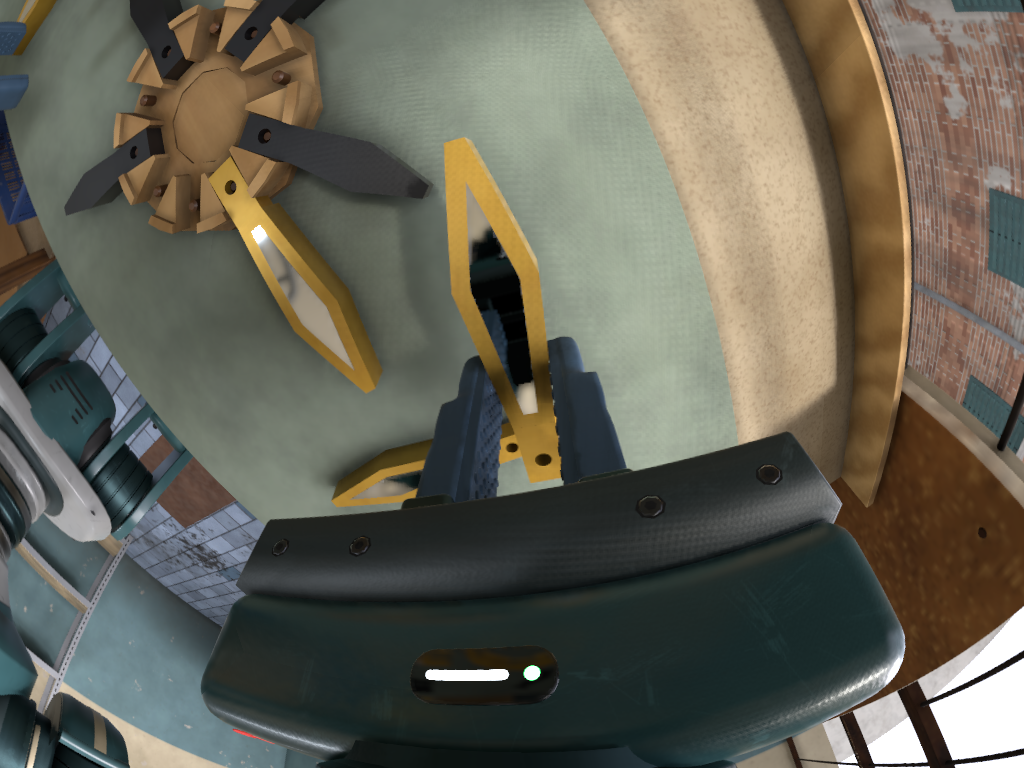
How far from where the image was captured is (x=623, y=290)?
0.620ft

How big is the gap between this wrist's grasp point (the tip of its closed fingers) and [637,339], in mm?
82

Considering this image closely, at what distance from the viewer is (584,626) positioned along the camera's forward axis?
4.2cm

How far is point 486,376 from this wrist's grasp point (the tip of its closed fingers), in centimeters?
2.3

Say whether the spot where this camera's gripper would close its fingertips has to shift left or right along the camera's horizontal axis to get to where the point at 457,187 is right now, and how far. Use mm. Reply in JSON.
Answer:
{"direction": "left", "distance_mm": 20}

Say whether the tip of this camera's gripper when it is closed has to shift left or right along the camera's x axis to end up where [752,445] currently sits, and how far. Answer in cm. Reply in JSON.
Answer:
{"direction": "right", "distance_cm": 3.7}

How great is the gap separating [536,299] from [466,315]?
23 mm

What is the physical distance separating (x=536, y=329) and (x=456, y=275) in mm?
31

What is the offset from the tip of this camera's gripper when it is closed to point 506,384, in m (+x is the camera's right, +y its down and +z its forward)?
(-0.007, 0.006, -0.013)

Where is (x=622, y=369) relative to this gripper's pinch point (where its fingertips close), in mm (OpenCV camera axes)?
(56, -2, 59)

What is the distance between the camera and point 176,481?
54.02 inches

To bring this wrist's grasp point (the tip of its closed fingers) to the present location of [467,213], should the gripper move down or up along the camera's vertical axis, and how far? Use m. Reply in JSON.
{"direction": "up", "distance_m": 0.044}

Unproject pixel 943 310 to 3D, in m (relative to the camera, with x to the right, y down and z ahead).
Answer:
(5.891, -1.003, 3.023)

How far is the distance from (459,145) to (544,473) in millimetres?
126

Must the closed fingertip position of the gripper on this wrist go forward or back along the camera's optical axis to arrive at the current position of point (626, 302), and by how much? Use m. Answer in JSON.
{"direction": "forward", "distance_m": 0.040}

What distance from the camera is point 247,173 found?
128mm

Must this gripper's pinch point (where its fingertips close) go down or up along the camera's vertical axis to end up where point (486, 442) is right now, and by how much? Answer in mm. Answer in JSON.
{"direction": "down", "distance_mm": 23}

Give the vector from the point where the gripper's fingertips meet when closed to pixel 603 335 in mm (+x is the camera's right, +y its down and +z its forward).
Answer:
(43, -19, 48)

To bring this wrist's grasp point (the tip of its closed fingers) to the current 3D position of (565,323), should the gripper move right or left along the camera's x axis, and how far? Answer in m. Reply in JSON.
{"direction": "right", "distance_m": 0.022}

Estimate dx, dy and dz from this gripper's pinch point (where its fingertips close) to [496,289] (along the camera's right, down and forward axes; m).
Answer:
(-0.010, -0.023, -0.032)
